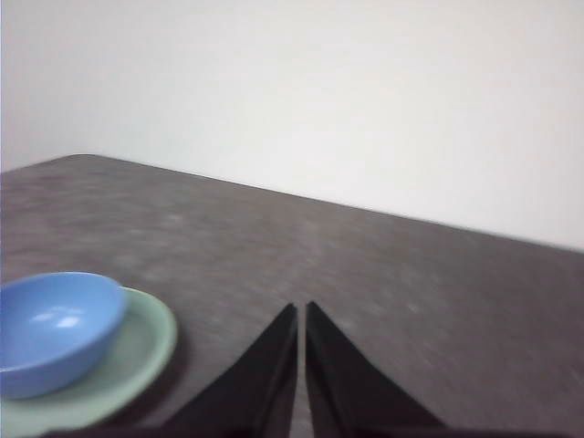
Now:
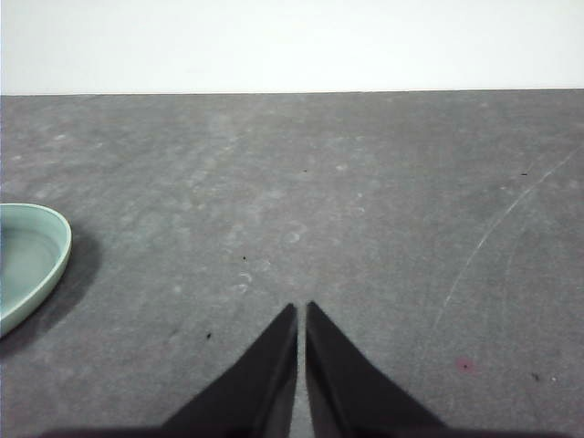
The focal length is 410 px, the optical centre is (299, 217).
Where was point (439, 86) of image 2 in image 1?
[525, 235]
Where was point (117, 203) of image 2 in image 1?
[211, 300]
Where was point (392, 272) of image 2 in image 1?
out of view
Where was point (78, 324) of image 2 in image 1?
hidden
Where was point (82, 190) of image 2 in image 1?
[185, 279]
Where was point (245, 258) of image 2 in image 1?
hidden
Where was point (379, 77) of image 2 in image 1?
[465, 215]
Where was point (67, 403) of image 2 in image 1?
out of view
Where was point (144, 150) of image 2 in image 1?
[241, 247]
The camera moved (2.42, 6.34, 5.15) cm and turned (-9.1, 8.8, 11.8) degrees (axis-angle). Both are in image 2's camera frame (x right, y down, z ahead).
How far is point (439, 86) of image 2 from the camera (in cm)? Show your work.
Same point in image 1: (525, 235)
Lens distortion: small
Corrected for the turn = (525, 235) rotated by (9.1, -8.8, -11.8) degrees = (444, 133)
Shift in y = 133 - 86 = 47 px
Pixels from centre = 133 - 217 = -84 px
Depth = (focal length · move down - pixels from centre · move ahead) / shift = (410 · 6.34 - (-84) · 5.15) / 47 = (2599.4 - (-432.6)) / 47 = 3032 / 47 = 64.5 cm
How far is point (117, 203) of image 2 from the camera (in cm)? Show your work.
Same point in image 1: (211, 300)
Lens distortion: small
Corrected for the turn = (211, 300) rotated by (9.1, -8.8, -11.8) degrees = (158, 259)
Shift in y = 259 - 203 = 56 px
Pixels from centre = 259 - 217 = 42 px
Depth = (focal length · move down - pixels from centre · move ahead) / shift = (410 · 6.34 - 42 · 5.15) / 56 = (2599.4 - 216.3) / 56 = 2383.1 / 56 = 42.6 cm
